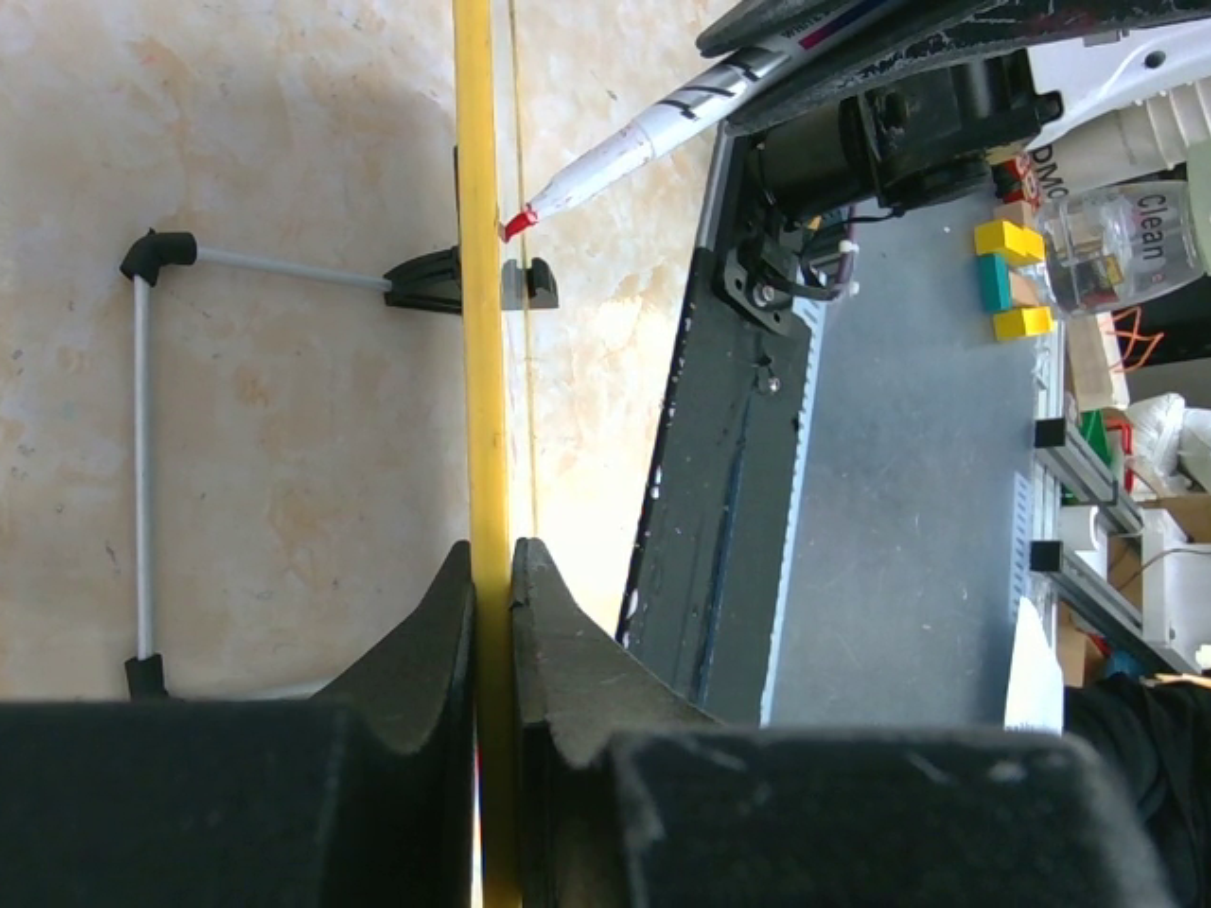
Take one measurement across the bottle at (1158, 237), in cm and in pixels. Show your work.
Real span ≈ 10.2 cm
Edges: (1142, 184), (1175, 289)
Span in pixels = √((1175 − 1142)² + (289 − 184)²) = 110 px
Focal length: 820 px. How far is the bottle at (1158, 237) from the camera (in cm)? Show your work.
Distance = focal length × real span / span in pixels = 820 × 10.2 / 110 = 76.0 cm
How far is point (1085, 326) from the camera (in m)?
1.47
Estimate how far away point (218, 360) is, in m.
0.28
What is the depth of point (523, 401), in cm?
36.8
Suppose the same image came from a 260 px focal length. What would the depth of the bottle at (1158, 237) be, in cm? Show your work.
Distance = focal length × real span / span in pixels = 260 × 10.2 / 110 = 24.1 cm
